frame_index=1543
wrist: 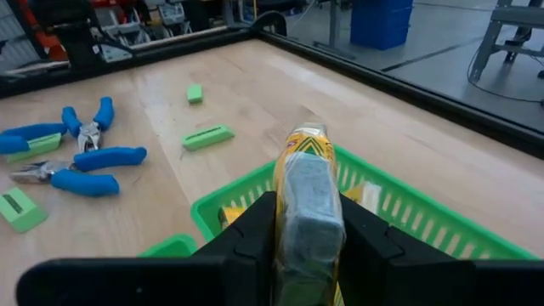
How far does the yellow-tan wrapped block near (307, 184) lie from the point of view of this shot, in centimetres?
around 7.8 centimetres
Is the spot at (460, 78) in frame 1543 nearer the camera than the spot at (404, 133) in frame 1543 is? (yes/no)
no
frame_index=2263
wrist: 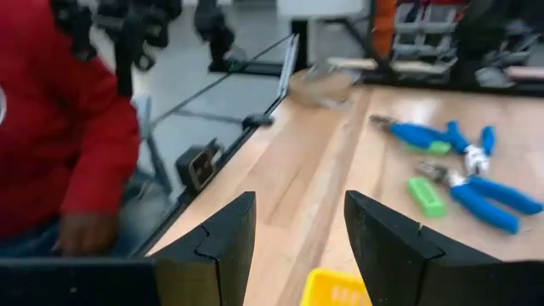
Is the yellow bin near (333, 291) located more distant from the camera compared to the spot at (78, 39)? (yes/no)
no
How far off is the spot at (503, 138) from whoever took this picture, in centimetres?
around 43.4 centimetres
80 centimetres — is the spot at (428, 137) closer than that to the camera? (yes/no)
yes
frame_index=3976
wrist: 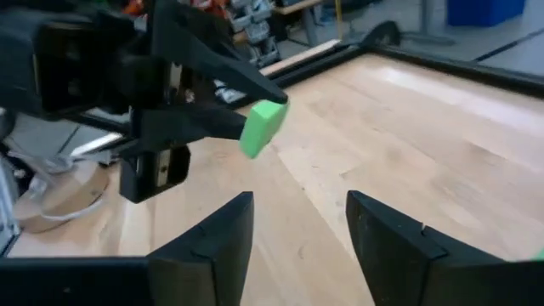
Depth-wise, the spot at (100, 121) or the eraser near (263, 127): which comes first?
the eraser near (263, 127)
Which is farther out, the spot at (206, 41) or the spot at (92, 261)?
the spot at (206, 41)
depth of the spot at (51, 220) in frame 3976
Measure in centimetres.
around 40.0 centimetres
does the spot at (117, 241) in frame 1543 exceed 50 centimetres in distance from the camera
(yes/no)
no
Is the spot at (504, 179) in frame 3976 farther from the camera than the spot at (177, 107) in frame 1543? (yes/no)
no
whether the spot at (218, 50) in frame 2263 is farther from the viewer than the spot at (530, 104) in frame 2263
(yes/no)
yes
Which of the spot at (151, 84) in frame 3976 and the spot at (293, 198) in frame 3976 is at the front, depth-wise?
the spot at (151, 84) in frame 3976
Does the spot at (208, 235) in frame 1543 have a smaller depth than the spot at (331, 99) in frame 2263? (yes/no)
yes
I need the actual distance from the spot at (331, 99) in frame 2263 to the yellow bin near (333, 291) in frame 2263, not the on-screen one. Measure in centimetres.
around 41.5 centimetres
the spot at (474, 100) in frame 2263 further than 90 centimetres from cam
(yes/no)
no
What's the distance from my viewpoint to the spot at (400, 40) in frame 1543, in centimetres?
around 308.5 centimetres
